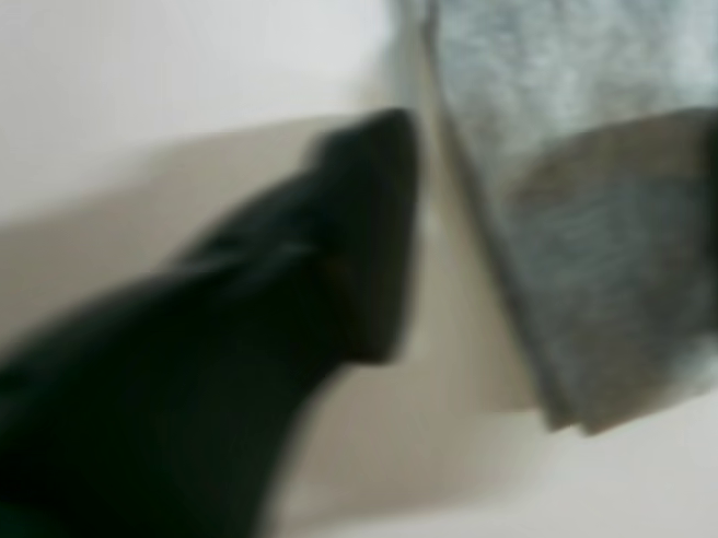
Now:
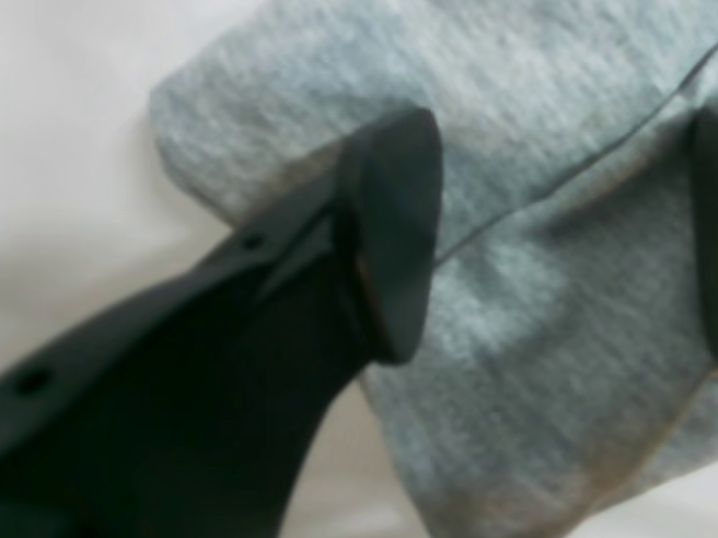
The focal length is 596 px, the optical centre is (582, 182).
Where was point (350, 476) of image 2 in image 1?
[378, 50]
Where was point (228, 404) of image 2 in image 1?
on the gripper
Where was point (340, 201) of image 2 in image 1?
on the gripper
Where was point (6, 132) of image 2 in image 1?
out of view
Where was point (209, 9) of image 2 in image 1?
out of view
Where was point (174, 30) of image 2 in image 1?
out of view
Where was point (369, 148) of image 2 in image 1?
on the gripper
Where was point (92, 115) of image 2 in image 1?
out of view
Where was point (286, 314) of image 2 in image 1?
on the gripper
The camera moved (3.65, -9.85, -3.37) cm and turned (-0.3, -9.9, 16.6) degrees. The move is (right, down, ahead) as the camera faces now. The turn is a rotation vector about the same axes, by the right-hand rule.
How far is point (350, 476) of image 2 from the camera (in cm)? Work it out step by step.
Same point in image 1: (378, 50)
Lens distortion: small
Without the rotation = (378, 50) rotated by (0.3, 9.9, -16.6) degrees = (458, 99)
Shift in y = 99 - 476 = -377 px
Pixels from centre = 99 - 182 = -83 px
Depth = (focal length * move down - pixels from centre * move ahead) / shift = (596 * (-9.85) - (-83) * (-3.37)) / (-377) = (-5870.6 - 279.71) / (-377) = -6150.31 / (-377) = 16.3 cm
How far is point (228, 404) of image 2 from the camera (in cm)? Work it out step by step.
Same point in image 1: it moves with the camera, so can't triangulate
Depth ≈ 6.9 cm
